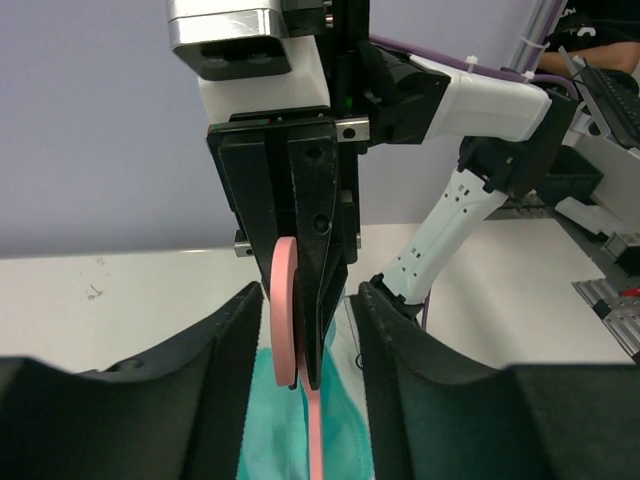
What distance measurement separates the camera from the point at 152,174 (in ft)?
2.344

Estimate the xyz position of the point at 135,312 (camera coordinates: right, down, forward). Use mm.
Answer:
(-329, 119, 667)

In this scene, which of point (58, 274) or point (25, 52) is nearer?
point (25, 52)

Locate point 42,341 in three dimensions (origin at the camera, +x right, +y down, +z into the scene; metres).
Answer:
(-0.449, 0.155, 0.609)

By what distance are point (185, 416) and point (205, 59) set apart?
5.24 inches

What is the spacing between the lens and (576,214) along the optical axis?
7.615ft

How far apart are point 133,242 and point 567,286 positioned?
3.038 feet

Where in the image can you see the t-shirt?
(262,430)

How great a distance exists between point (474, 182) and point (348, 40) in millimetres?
303

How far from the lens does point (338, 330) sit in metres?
0.688

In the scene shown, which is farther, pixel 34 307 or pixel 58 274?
pixel 58 274

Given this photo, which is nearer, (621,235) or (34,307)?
(34,307)

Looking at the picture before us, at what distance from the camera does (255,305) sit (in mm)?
145

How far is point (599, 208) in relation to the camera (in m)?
2.340

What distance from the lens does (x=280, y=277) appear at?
15.5 cm

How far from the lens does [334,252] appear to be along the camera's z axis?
0.709 ft

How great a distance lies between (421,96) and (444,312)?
0.542 metres

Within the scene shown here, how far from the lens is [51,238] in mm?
767
